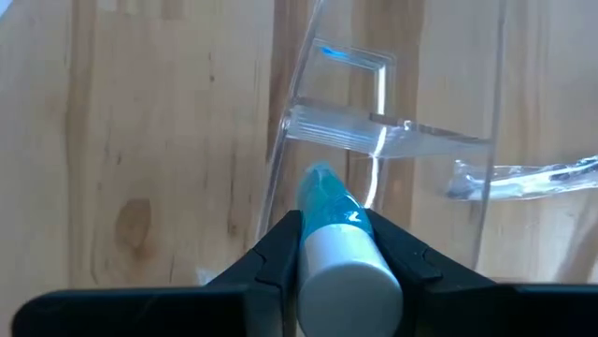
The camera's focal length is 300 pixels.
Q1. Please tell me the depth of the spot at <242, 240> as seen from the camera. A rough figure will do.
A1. It's about 16 centimeters away.

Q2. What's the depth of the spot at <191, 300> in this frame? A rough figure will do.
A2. Maybe 3 centimeters.

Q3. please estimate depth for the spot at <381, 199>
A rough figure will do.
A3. Around 17 centimeters.

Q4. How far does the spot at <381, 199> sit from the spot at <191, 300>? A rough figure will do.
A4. Around 15 centimeters.

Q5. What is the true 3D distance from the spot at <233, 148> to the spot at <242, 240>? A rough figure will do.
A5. They're about 5 centimeters apart.

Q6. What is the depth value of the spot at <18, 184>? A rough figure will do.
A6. Approximately 14 centimeters.

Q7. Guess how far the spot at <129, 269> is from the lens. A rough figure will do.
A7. 15 centimeters from the camera.

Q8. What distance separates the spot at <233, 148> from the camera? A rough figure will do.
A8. About 15 centimeters from the camera.

